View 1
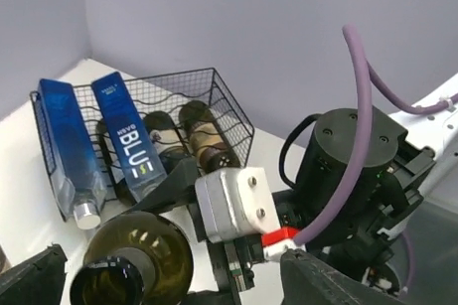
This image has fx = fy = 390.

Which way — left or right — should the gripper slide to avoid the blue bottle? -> Right.
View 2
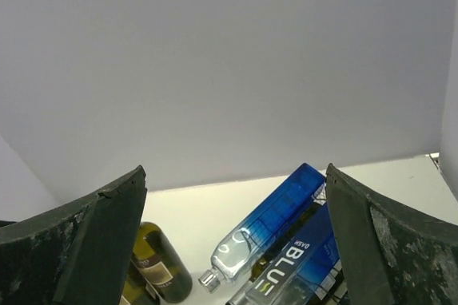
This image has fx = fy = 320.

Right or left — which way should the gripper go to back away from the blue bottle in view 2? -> Left.
